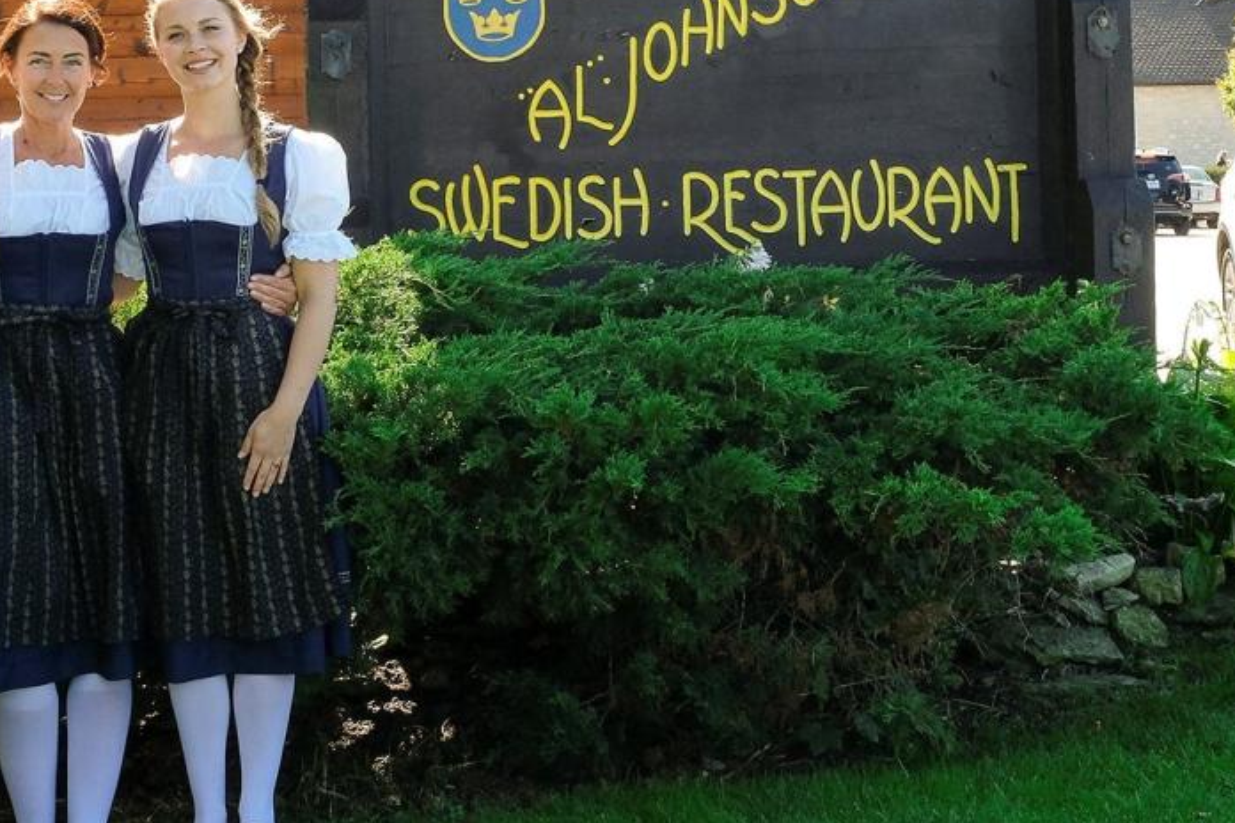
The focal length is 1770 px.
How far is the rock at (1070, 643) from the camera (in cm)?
446.1
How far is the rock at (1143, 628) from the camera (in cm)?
451.6
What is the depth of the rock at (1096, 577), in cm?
458.2
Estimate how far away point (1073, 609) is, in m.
4.539
